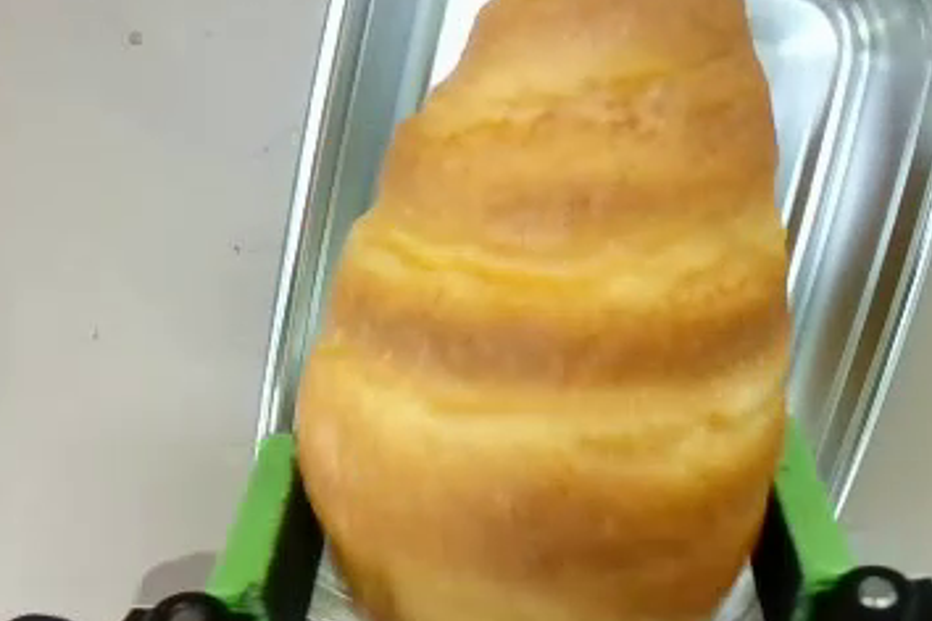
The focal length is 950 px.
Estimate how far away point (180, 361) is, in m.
0.250
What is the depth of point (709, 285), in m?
0.096
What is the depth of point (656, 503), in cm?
9.6
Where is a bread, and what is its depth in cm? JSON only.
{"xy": [546, 348], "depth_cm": 9.6}
